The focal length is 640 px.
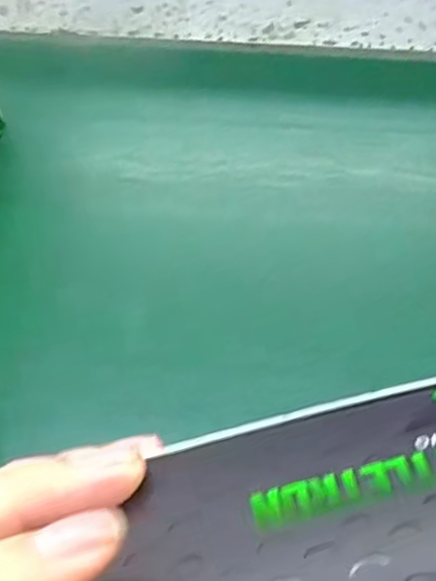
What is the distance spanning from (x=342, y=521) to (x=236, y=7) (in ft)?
1.37

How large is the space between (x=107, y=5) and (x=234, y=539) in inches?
17.13

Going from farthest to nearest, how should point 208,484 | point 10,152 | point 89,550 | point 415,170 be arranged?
1. point 10,152
2. point 415,170
3. point 208,484
4. point 89,550

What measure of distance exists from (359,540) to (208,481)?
0.116 feet

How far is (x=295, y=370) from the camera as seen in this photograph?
35.2cm

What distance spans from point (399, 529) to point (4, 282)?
32.3 centimetres

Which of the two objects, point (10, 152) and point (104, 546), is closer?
point (104, 546)

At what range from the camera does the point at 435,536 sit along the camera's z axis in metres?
0.10

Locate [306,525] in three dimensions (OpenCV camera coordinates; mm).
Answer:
(17, 44, 114)

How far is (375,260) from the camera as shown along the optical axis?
1.200ft

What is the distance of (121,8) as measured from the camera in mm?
478

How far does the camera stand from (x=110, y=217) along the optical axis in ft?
1.32

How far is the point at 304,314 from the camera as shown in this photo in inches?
14.35

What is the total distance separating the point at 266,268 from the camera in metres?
0.38

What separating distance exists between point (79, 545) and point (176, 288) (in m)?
0.28

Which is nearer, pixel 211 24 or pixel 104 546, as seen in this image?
pixel 104 546

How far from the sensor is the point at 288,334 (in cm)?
36.2

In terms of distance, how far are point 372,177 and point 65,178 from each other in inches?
7.17

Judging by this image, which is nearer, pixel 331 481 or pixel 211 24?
pixel 331 481

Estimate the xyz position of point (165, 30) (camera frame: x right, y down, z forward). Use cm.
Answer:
(-3.0, -16.2, 46.5)

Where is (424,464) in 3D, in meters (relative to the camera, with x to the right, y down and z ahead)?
(0.041, 0.035, 0.120)

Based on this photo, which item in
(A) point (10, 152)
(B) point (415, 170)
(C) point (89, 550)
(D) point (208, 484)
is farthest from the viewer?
(A) point (10, 152)

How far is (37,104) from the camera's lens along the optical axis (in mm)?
446
